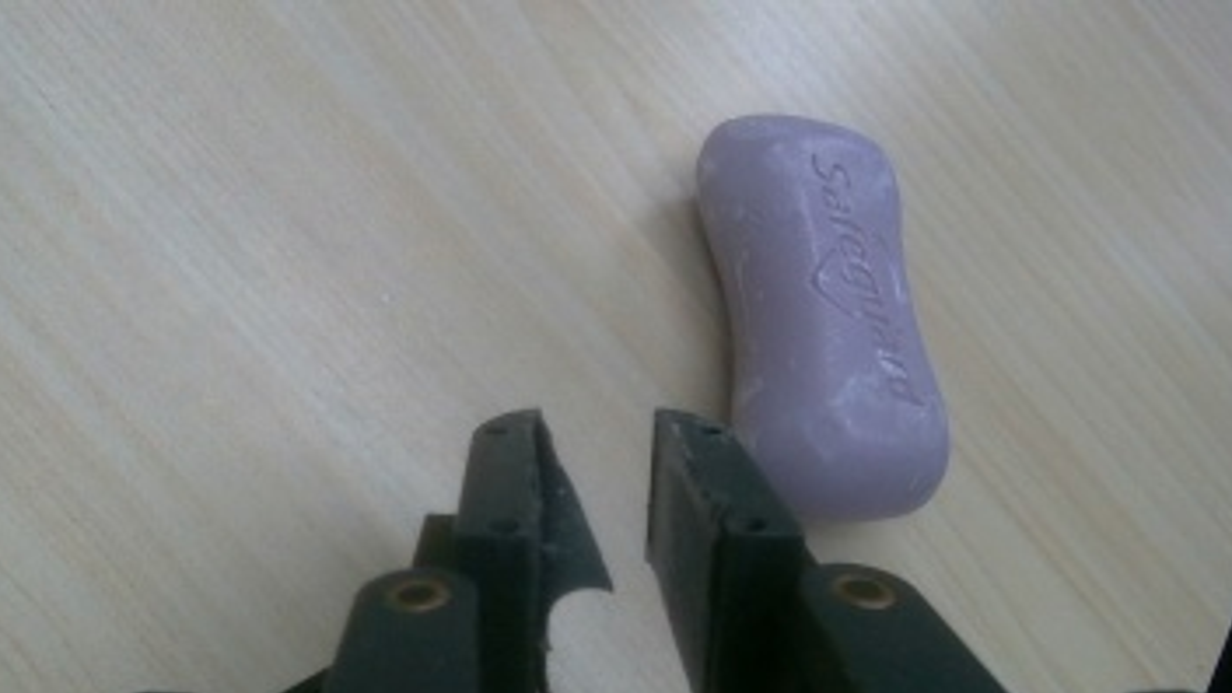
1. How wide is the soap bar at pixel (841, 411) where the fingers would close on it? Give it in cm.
3.6 cm
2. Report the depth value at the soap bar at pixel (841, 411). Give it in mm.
147 mm
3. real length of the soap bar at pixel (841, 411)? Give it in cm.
8.8 cm
